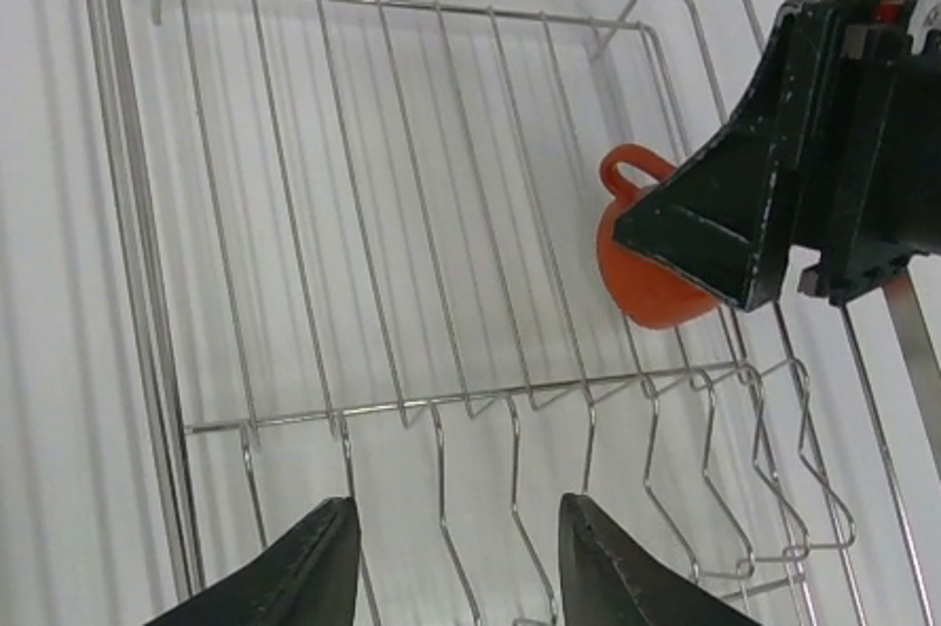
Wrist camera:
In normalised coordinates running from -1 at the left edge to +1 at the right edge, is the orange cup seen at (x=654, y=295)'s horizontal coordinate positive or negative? positive
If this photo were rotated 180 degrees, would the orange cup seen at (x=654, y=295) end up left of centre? yes
